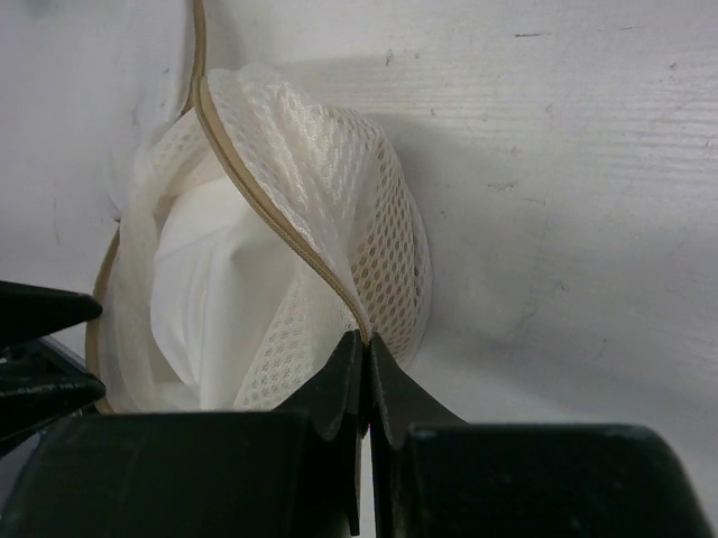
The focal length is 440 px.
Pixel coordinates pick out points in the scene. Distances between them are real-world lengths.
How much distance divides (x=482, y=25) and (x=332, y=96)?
0.081 m

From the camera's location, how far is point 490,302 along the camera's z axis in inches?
7.54

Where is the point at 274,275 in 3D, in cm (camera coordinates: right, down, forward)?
(-3.5, 0.0, 16.5)

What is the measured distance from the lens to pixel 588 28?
158 mm

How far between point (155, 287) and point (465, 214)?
138 mm

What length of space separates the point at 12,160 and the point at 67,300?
1.370 feet

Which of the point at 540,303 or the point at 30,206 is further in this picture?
the point at 30,206

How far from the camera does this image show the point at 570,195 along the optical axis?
0.168 meters

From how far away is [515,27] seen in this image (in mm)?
172

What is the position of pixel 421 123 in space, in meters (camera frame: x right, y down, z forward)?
(0.024, -0.069, 0.200)

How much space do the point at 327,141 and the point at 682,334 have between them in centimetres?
14.0

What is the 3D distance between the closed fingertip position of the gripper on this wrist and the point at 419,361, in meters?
0.076

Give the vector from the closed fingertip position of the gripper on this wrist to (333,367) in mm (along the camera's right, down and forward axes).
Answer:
(-7, 4, -43)

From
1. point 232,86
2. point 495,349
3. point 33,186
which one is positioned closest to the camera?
point 232,86

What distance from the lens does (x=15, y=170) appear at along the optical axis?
0.482 metres

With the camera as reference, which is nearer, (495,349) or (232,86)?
(232,86)

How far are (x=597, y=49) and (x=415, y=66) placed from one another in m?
0.075

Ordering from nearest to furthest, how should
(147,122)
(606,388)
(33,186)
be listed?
(606,388) → (147,122) → (33,186)

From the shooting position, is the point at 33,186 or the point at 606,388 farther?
the point at 33,186

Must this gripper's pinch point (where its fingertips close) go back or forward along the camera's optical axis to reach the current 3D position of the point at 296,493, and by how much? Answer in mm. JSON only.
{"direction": "back", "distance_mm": 115}

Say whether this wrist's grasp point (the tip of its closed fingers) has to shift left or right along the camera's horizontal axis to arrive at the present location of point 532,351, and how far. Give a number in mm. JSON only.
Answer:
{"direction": "right", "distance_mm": 70}

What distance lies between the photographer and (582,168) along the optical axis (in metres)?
0.165

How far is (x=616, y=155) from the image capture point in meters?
0.158

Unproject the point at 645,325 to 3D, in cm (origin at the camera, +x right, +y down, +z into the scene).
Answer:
(10.1, 1.8, 15.9)

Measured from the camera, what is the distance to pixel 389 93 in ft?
0.679

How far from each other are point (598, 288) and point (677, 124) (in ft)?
0.201

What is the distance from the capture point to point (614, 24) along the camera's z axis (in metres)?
0.153
